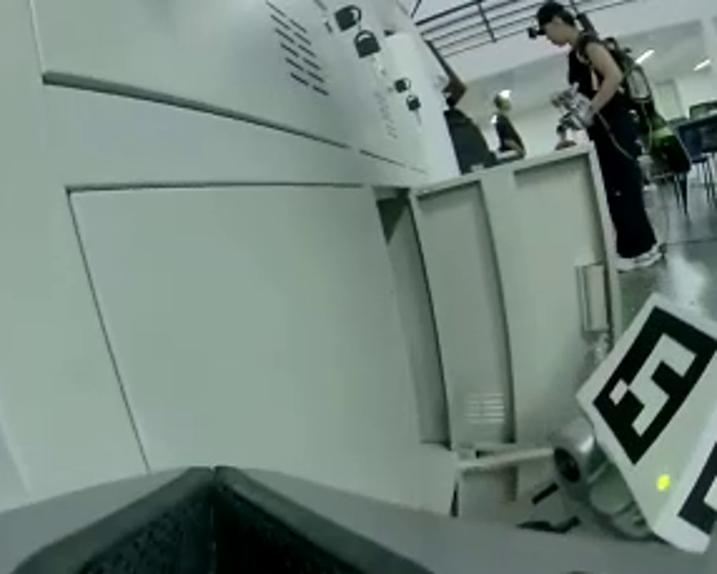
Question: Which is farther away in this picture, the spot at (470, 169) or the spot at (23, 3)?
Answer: Of the spot at (470, 169) and the spot at (23, 3), the more remote from the camera is the spot at (470, 169).

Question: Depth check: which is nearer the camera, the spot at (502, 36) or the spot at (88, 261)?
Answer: Of the spot at (502, 36) and the spot at (88, 261), the camera is closer to the spot at (88, 261).

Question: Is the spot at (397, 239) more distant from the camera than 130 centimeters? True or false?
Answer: False.

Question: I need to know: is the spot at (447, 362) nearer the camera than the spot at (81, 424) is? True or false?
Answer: False.

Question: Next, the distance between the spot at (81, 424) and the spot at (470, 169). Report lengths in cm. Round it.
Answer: In the real scene, the spot at (81, 424) and the spot at (470, 169) are separated by 181 centimeters, point to point.

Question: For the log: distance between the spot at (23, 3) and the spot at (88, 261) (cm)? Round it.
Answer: The real-world distance between the spot at (23, 3) and the spot at (88, 261) is approximately 8 centimeters.

